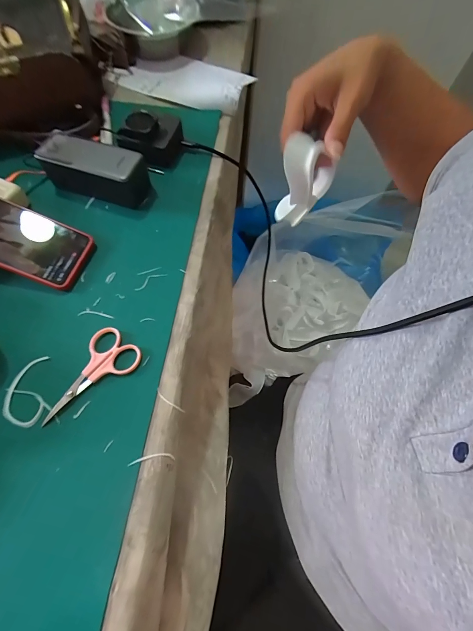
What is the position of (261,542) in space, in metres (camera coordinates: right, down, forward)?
(0.036, 0.333, 0.444)

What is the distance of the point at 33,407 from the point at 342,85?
1.390 ft

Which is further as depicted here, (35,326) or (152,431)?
(35,326)

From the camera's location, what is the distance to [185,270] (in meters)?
0.37

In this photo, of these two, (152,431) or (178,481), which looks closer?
(152,431)

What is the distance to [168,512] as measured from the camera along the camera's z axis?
287 mm

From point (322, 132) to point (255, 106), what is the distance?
620 mm

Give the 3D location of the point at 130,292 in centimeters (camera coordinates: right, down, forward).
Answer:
(-12.6, -2.7, 35.9)

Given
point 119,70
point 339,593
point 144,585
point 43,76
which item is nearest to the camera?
point 144,585

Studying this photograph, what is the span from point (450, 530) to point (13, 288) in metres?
0.46

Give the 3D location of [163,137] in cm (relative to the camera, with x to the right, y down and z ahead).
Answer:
(-10.2, -25.0, 42.4)

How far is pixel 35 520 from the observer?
265 mm

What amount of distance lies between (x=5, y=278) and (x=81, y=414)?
19.5 cm

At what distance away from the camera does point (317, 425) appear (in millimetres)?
325

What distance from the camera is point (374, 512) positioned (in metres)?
0.22

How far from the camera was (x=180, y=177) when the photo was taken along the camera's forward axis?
436 millimetres

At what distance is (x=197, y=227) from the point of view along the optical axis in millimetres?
402

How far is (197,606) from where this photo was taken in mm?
315

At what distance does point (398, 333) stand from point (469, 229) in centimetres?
8.6

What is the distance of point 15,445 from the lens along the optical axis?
28.9cm

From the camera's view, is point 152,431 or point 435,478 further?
point 152,431

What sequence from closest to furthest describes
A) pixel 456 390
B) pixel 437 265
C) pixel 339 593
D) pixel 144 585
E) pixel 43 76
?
pixel 456 390, pixel 437 265, pixel 144 585, pixel 339 593, pixel 43 76

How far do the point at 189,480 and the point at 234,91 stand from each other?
55.3cm
